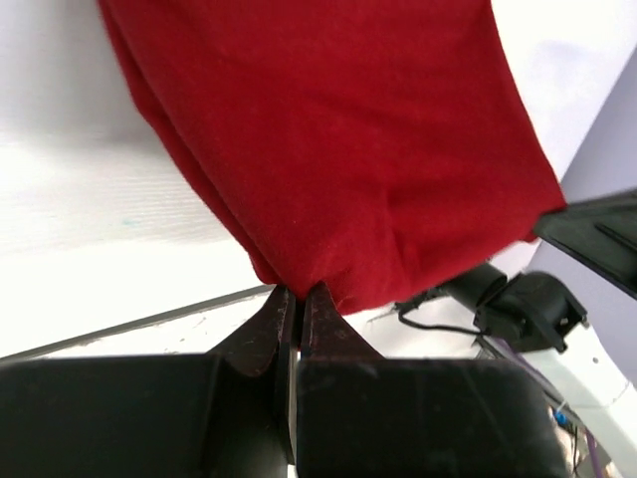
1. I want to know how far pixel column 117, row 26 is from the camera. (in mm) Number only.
151
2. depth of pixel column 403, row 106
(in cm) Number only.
24.6
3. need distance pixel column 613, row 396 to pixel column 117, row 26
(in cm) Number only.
50.0
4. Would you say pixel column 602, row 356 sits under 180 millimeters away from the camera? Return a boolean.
false
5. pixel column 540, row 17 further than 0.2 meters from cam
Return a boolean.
true
